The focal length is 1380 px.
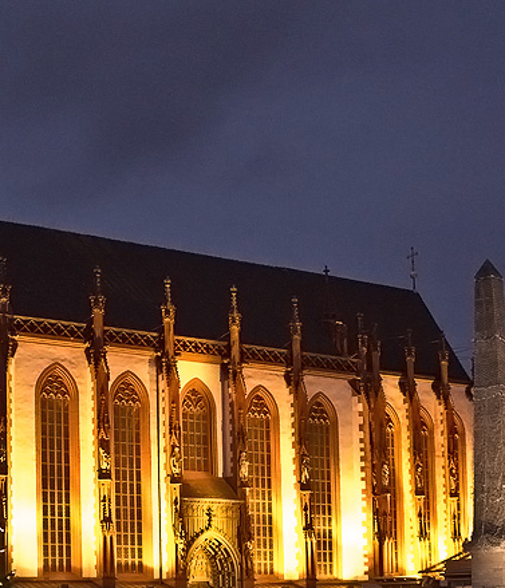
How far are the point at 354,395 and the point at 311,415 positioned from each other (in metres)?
2.80

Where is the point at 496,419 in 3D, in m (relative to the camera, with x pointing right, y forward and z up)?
(7.46, 42.84, -3.86)

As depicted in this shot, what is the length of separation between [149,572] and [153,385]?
849 cm

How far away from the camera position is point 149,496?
6215 centimetres

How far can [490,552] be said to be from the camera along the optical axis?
43480mm

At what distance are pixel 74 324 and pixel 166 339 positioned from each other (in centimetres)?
453

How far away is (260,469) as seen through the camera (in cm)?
6689

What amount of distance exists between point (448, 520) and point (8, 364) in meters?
26.9

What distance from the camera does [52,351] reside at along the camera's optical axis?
60.2m

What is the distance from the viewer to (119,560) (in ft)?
198

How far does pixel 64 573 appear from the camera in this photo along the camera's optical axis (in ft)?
192

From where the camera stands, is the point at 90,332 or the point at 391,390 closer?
the point at 90,332

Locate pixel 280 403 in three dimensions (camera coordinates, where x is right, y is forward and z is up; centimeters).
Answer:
(138, 6823, -541)

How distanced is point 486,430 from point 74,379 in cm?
2318

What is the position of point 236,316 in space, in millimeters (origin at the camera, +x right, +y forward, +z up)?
(-765, 65665, -1082)

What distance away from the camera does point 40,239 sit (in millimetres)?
67773

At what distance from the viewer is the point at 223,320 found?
7007 cm

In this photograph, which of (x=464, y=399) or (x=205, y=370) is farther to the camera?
(x=464, y=399)

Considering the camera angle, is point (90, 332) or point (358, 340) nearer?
point (90, 332)

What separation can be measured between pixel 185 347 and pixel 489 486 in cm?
2421

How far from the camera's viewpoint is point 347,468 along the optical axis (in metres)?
70.3
